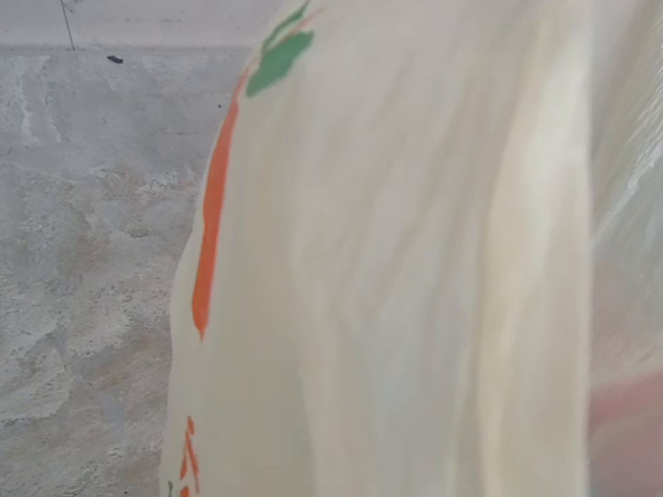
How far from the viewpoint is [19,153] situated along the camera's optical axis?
0.428m

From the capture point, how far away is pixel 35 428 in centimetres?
31.1

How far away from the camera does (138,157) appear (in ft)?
1.437

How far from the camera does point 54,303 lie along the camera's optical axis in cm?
35.8

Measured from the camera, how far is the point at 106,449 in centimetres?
30.6

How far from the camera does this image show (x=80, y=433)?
0.311 metres

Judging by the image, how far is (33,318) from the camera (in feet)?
1.152

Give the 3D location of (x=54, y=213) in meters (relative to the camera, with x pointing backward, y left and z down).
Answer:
(-0.399, 0.157, -0.015)

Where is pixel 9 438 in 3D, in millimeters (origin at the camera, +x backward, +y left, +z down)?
(-307, 147, 87)

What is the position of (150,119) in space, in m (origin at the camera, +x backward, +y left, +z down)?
(-0.464, 0.119, -0.081)

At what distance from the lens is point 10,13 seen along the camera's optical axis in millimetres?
524

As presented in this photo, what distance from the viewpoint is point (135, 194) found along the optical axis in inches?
16.41
